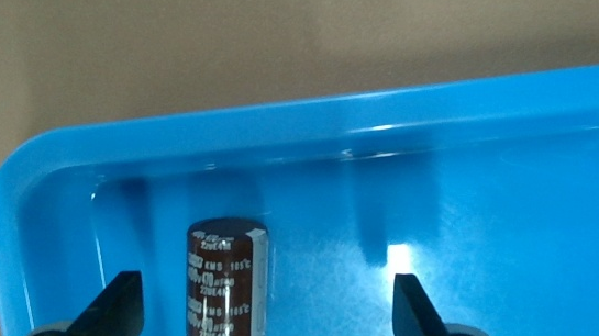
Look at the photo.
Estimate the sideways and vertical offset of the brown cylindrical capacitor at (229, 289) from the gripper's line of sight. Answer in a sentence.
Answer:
Translate 1.2 cm left and 1.0 cm up.
